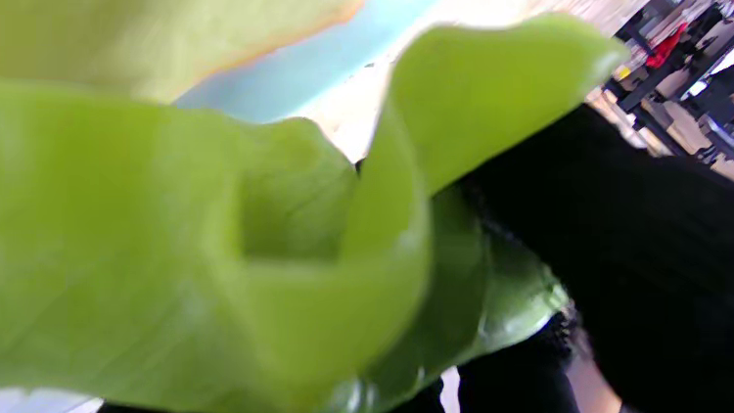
Prompt: Tell me the distance from the viewpoint to the spot at column 468, row 68. No need to be exact.
Response: Around 7 centimeters

Prompt: Is the spot at column 302, row 89 farther from the camera than the lettuce near column 112, row 249?
Response: Yes

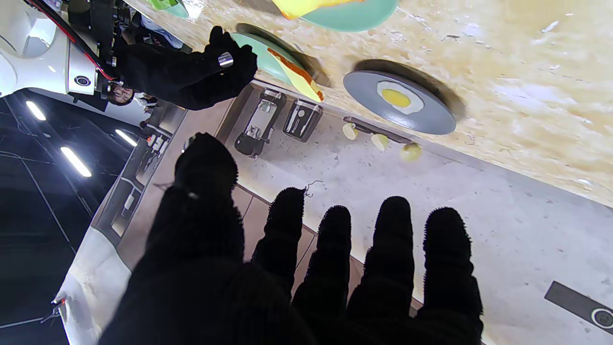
Prompt: Tell me the distance from the viewpoint to the egg near column 397, row 97. No need to be exact.
Response: Around 40 centimeters

Prompt: Is the spot at column 87, row 127 farther from the camera than the spot at column 508, row 317?
Response: Yes

